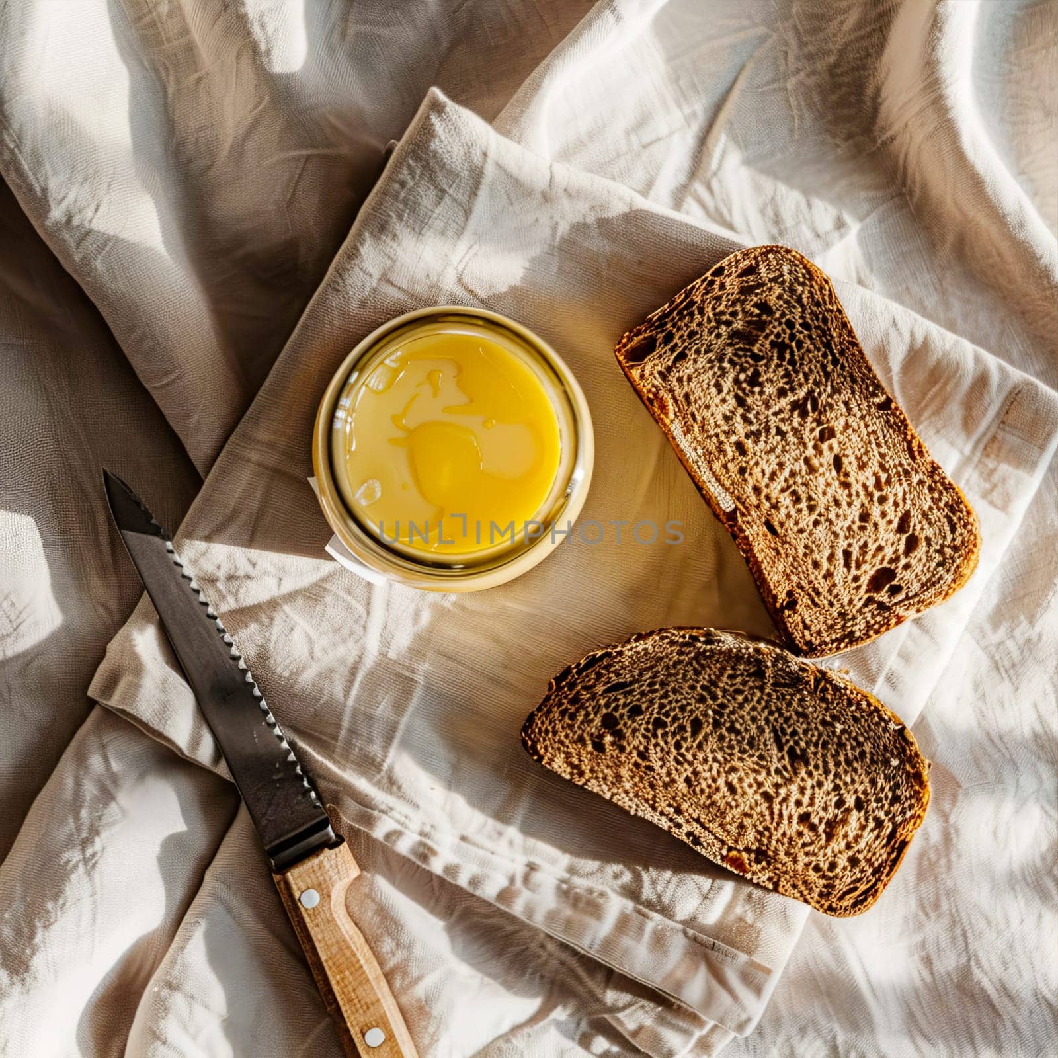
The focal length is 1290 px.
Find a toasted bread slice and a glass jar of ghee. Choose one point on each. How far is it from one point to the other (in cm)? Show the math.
Toasted bread slice: at (800, 449), depth ~ 37.0 cm
Glass jar of ghee: at (452, 449), depth ~ 35.6 cm
Offset in the image plane ~ 9.9 cm
Depth offset = 37.0 - 35.6 = 1.4 cm
Straight-line distance = sqrt(offset in the image plane**2 + depth offset**2) = sqrt(9.9**2 + 1.4**2) = 10.0 cm
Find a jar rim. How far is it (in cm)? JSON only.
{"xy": [492, 558], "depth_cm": 36.3}
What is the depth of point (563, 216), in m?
0.380
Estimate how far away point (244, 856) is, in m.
0.390
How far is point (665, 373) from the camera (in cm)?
36.9
